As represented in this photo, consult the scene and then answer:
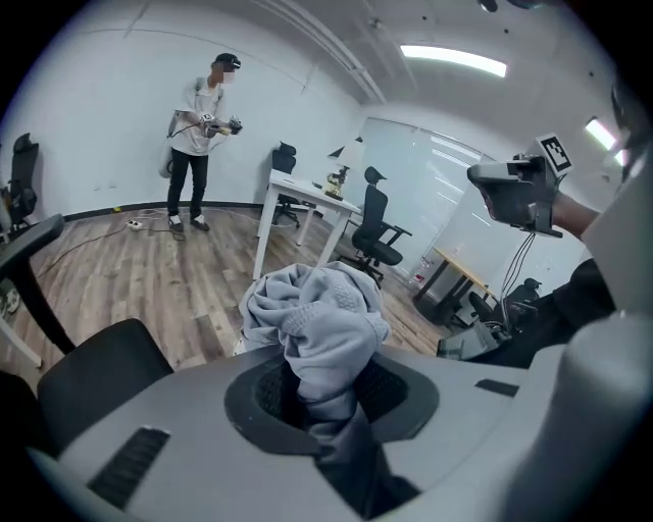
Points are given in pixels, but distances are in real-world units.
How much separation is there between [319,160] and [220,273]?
263.7 cm

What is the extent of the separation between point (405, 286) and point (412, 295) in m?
0.170

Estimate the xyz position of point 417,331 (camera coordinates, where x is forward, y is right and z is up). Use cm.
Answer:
(140.5, 96.1, -71.9)

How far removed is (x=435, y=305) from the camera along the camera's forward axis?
2.020 meters

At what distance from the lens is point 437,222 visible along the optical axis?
79.36 inches

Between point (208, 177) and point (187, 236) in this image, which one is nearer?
point (187, 236)

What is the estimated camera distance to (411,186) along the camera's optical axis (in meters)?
2.175

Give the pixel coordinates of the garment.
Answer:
[316,316]

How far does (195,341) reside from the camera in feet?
1.995

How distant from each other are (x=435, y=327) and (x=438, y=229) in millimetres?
1427

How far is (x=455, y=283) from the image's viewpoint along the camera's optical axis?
1929 millimetres

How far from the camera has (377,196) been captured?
1.646 metres

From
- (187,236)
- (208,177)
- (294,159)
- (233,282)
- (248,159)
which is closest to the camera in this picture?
(233,282)

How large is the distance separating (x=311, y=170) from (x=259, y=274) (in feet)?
7.829

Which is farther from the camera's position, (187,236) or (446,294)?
(446,294)

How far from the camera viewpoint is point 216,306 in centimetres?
82.8

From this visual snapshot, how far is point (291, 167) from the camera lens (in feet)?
7.256

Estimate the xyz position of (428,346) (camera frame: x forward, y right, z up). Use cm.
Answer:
(127.2, 101.8, -82.9)
